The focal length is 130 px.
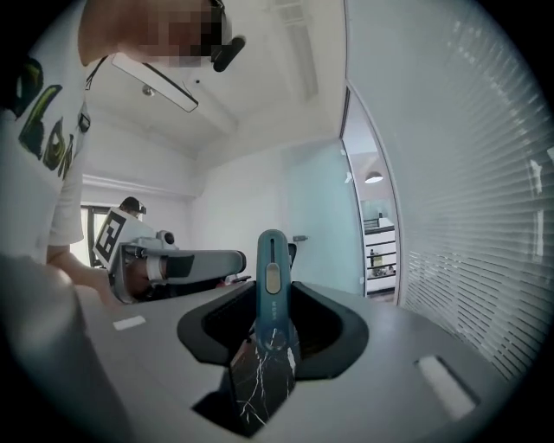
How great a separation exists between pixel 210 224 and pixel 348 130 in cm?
276.3

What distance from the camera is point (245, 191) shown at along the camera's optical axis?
83.73 inches

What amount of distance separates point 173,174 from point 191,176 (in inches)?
18.23

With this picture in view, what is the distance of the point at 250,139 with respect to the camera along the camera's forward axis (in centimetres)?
218.4

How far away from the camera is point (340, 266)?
5.244 ft

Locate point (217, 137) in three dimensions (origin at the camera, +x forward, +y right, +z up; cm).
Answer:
(250.6, -132.0, 183.4)

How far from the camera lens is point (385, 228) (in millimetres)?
1638

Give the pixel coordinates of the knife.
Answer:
[271,268]

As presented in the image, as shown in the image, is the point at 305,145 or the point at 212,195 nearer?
the point at 305,145

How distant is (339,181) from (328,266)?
3.806 ft

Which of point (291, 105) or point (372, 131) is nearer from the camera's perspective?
point (372, 131)

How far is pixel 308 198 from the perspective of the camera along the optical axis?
1766 mm

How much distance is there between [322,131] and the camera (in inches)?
68.27

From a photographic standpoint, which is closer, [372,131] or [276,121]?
[372,131]

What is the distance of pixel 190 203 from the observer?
267.1 centimetres

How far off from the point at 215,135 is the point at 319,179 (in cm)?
251.7

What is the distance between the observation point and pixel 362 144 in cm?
160.3

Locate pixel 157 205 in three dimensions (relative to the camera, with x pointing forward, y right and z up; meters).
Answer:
(2.076, -2.370, 0.267)
